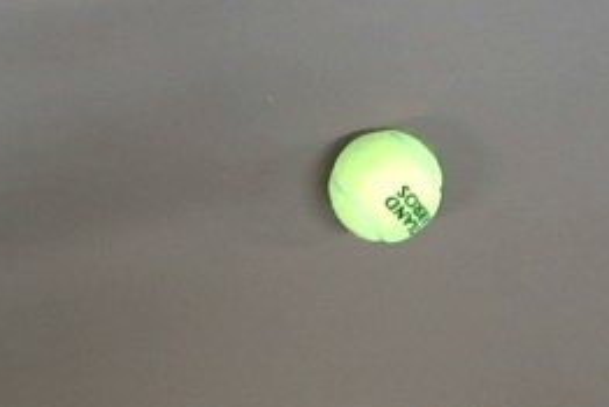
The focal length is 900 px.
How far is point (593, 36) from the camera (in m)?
0.564
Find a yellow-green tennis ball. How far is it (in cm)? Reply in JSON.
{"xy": [387, 175], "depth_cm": 53.1}
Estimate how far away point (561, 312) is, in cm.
61.6
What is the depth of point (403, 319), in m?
0.616
